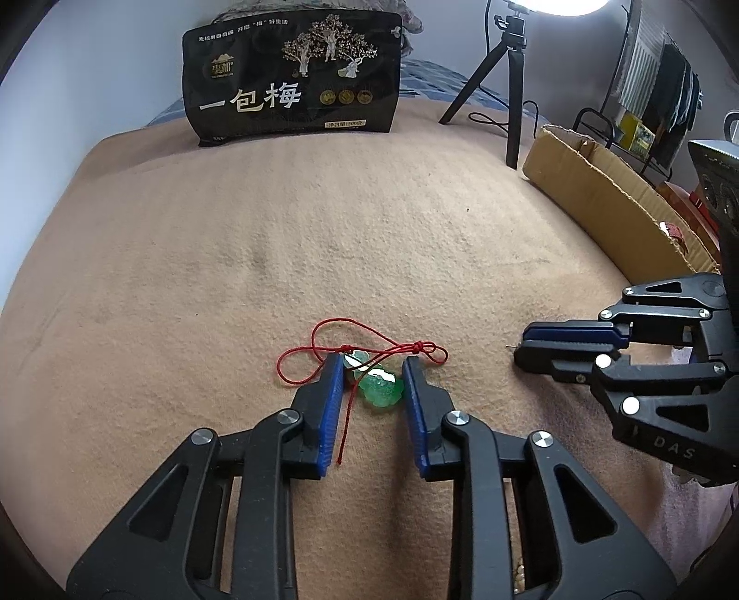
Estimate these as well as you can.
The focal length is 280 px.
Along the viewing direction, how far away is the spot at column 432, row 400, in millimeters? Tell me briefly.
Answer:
In this image, the depth of the spot at column 432, row 400 is roughly 90 mm.
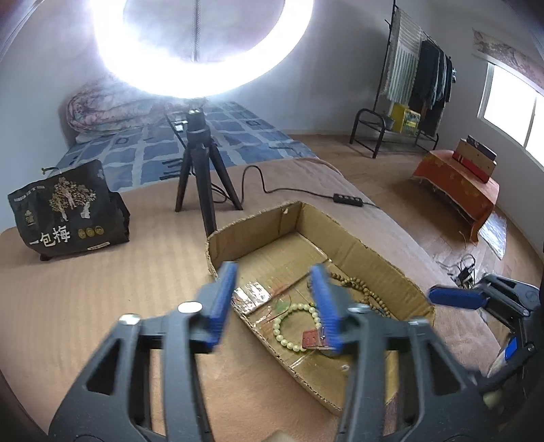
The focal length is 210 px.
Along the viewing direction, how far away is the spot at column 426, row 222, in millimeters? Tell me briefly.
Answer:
In this image, the depth of the spot at column 426, row 222 is roughly 1015 mm.
